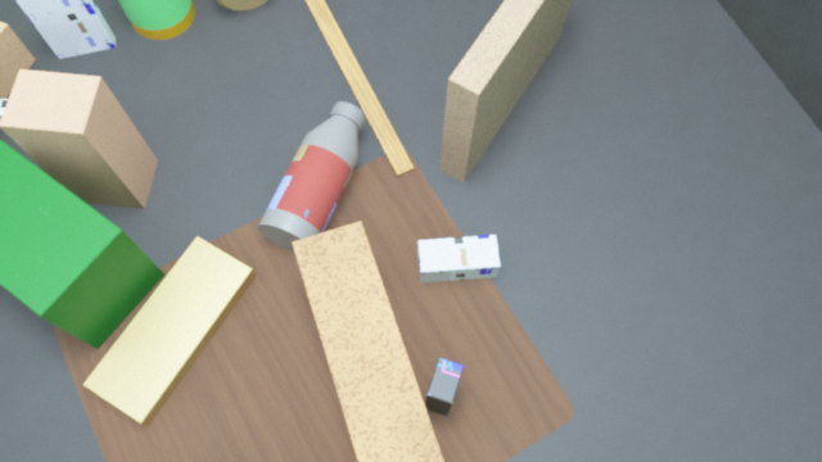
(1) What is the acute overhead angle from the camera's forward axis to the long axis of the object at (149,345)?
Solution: 30 deg
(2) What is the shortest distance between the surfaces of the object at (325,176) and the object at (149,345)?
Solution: 2.9 centimeters
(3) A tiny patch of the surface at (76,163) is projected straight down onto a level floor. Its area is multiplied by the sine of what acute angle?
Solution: 0 deg
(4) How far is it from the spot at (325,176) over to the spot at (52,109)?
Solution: 20.5 centimeters
